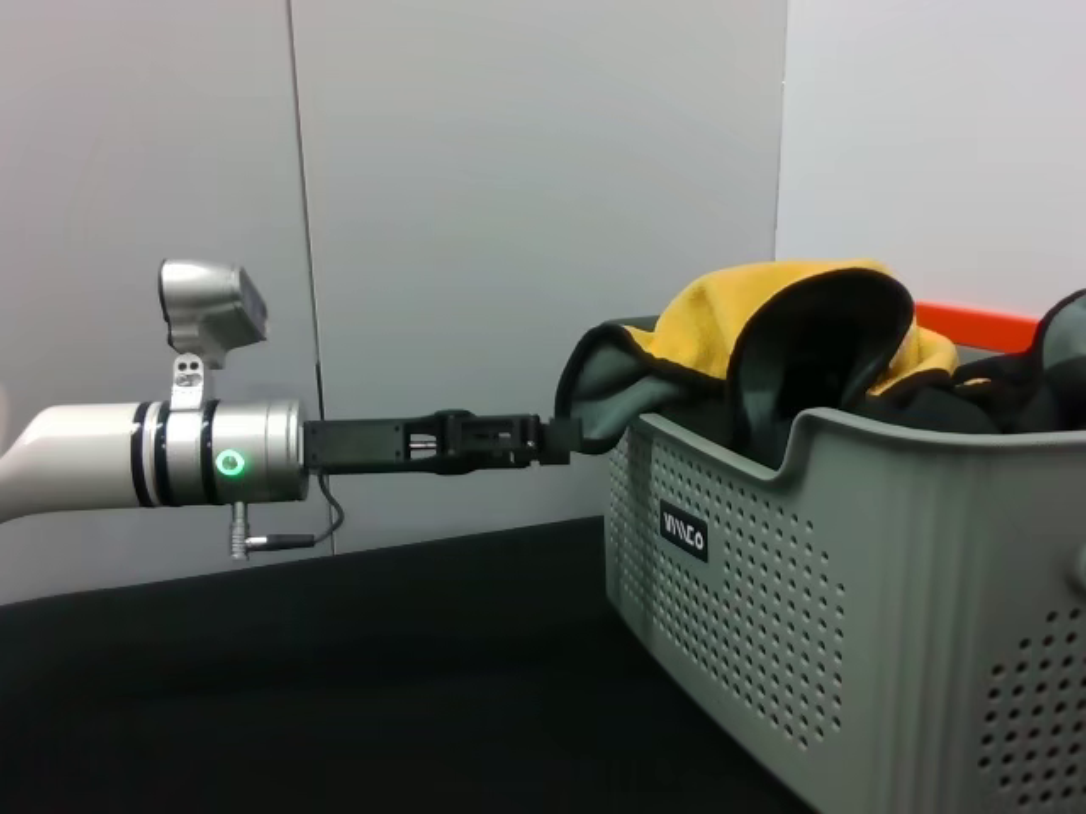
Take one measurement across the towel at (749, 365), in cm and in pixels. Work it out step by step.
Physical size: about 18.6 cm
Edge pixels: (581, 447), (904, 291)
Apparent size = sqrt((904 - 581)^2 + (447 - 291)^2) = 359 px
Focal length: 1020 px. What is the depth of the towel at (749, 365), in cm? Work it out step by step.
Distance from the camera = focal length * physical size / apparent size = 1020 * 18.6 / 359 = 52.8 cm
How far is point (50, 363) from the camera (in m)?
0.71
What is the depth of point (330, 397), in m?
0.78
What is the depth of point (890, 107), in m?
0.74
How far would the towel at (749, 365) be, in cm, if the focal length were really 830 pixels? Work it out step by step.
Distance from the camera = focal length * physical size / apparent size = 830 * 18.6 / 359 = 43.0 cm
